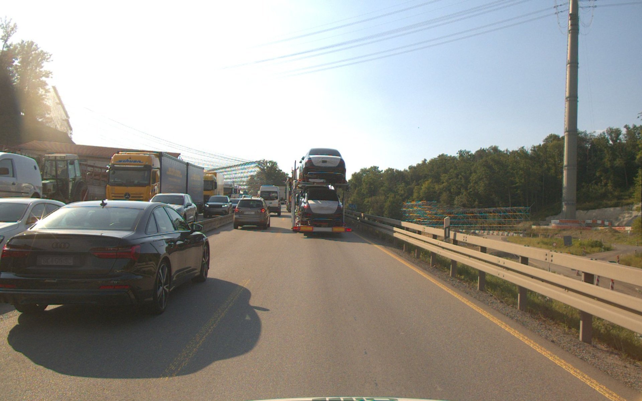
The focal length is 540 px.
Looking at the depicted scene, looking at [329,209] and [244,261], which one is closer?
[244,261]

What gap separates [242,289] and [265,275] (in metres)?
2.03

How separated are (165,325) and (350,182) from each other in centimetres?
1766

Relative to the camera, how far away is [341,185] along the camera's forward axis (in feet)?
88.7

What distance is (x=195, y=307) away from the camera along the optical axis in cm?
757

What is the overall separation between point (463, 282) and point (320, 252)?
232 inches

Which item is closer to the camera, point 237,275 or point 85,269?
point 85,269

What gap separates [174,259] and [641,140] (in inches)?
3215

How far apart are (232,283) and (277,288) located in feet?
3.60

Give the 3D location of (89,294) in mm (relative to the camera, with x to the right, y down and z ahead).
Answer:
(-2382, 935, 5423)

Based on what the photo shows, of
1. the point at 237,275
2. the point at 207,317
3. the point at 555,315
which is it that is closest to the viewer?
the point at 207,317

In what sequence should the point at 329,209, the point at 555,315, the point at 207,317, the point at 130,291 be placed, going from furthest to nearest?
the point at 329,209 → the point at 555,315 → the point at 207,317 → the point at 130,291

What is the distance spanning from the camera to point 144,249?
6245 mm

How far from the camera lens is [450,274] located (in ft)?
40.4

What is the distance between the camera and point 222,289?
908 centimetres

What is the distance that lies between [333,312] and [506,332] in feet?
7.45

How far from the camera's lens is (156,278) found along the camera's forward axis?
6.76 metres

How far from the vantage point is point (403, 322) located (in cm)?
692

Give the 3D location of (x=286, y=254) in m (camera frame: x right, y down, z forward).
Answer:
(-1.12, 1.54, 15.23)

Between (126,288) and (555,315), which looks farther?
(555,315)

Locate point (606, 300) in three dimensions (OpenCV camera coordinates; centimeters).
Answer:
(297, 105, 572)

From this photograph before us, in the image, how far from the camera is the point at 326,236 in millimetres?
23042

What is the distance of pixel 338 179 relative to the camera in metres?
26.6
